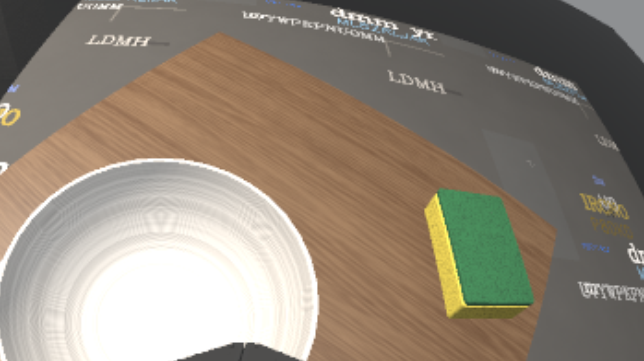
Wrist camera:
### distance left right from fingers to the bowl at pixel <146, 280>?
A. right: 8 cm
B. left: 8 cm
B

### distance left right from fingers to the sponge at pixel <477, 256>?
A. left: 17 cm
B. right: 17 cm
B

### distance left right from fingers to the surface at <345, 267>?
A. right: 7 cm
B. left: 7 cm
A

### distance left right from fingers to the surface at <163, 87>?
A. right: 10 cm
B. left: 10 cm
B

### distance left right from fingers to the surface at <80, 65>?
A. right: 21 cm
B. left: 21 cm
B

